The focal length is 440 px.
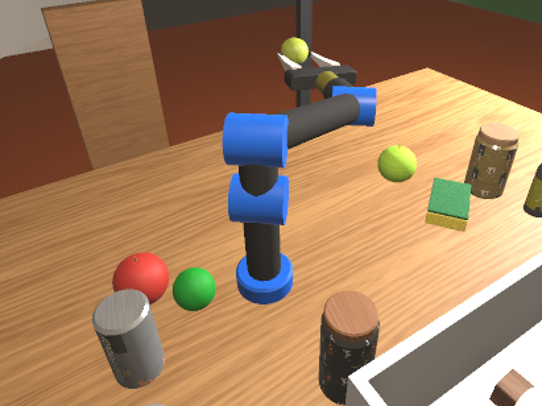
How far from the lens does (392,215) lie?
844mm

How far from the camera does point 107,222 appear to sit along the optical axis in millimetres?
865

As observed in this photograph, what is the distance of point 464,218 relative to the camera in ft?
2.56

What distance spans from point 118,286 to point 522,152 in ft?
3.02

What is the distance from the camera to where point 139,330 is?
54.1cm

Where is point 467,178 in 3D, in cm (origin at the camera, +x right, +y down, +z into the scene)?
(40.6, -5.2, 87.7)

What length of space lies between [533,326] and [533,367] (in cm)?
6.7

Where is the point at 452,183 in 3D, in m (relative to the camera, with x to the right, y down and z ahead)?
(0.367, -0.040, 0.858)

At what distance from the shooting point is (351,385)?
418mm

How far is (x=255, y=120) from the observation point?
0.54 metres

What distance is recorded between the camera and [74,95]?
217.3cm

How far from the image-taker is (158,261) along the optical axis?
2.257 feet

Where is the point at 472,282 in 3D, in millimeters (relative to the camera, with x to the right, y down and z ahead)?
(330, 128, 709)

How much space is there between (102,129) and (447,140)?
1.87 metres

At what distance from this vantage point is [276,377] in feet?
1.98
